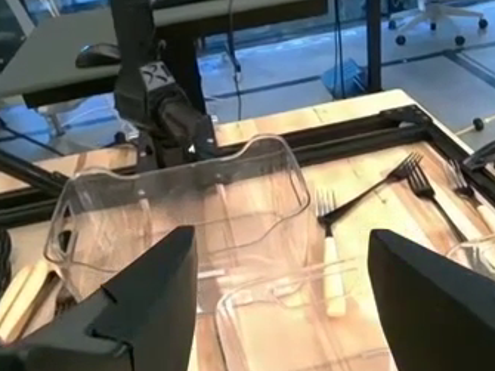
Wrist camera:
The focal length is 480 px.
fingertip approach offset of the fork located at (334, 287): 31.7cm
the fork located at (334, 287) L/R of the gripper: right
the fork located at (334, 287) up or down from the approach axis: down
